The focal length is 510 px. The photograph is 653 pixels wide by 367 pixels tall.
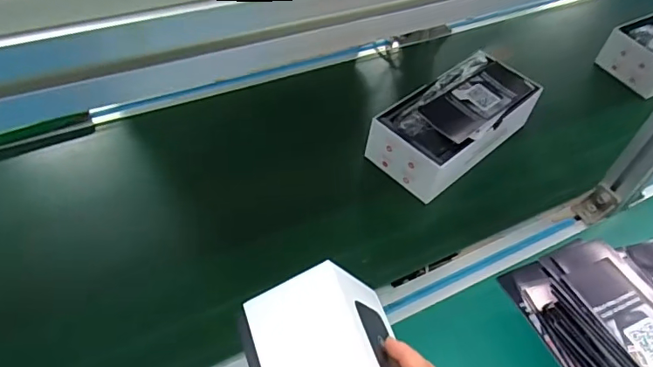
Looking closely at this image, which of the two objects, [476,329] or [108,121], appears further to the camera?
[108,121]

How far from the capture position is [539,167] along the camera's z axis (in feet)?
2.520

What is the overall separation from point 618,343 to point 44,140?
73.7cm

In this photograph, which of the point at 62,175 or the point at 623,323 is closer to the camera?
the point at 623,323

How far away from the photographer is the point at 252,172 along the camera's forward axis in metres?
0.694

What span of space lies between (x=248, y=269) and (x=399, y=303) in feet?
0.582

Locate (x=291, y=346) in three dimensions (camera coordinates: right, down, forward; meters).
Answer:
(-0.024, 0.112, 0.350)

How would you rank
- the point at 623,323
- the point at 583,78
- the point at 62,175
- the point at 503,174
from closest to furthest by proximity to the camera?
the point at 623,323 → the point at 62,175 → the point at 503,174 → the point at 583,78

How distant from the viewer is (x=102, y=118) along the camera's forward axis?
2.424ft

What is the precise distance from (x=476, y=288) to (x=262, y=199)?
0.292 m

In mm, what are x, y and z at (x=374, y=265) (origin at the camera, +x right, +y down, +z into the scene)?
(58, 99, 614)

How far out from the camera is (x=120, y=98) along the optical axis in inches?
29.51

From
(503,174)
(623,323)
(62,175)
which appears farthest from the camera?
(503,174)

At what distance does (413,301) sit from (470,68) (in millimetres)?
365

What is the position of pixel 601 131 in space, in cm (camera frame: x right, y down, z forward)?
(45.5, -8.6, 84.0)

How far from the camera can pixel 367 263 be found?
0.613 metres

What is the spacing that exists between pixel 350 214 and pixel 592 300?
0.948ft

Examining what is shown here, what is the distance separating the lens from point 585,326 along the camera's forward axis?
0.513 metres

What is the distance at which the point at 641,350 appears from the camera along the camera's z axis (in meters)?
0.475

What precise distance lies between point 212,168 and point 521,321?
0.433m

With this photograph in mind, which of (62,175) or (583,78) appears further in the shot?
(583,78)

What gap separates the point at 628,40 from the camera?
0.872 m

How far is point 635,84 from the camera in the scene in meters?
0.893
